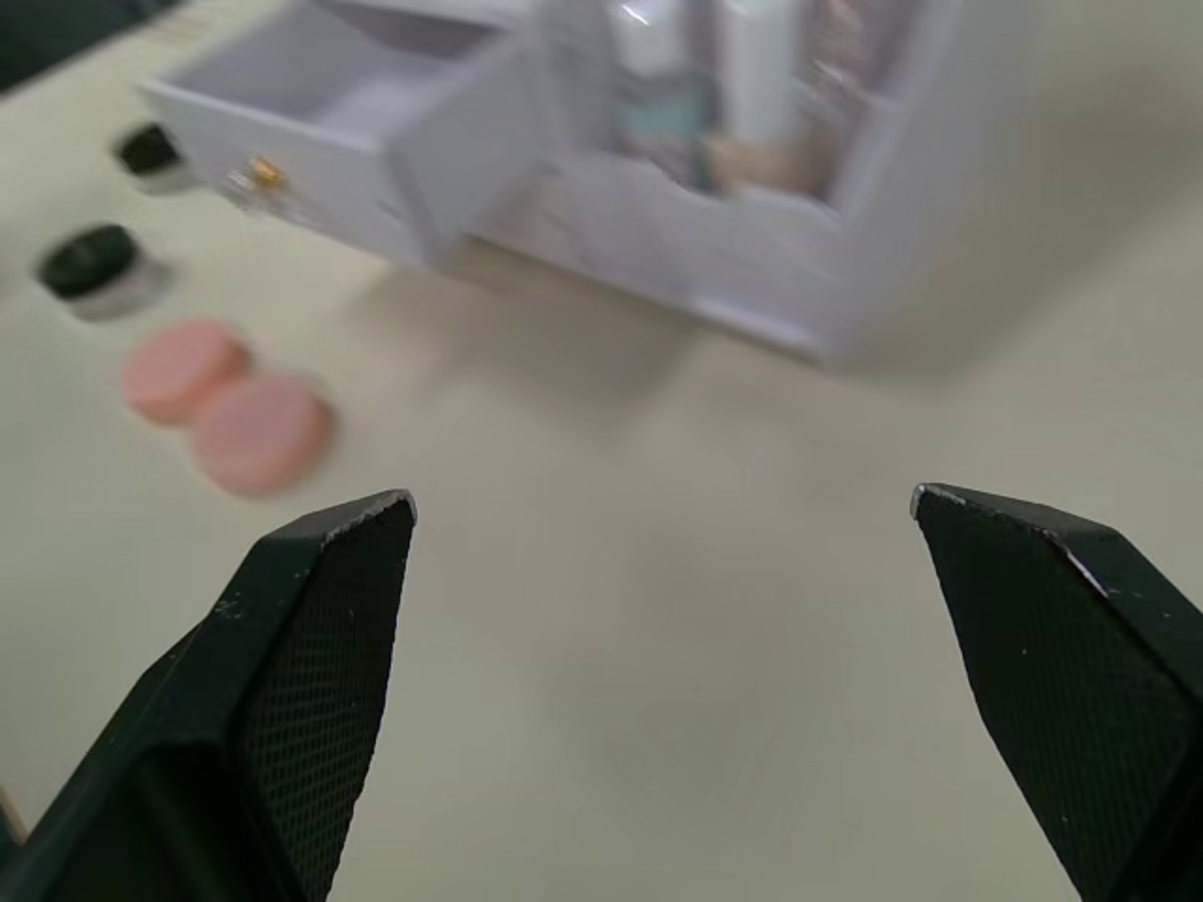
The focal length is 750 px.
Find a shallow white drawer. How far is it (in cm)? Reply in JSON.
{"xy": [378, 170], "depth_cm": 22.4}
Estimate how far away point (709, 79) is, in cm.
24.7
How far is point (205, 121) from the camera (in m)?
0.268
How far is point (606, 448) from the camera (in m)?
0.272
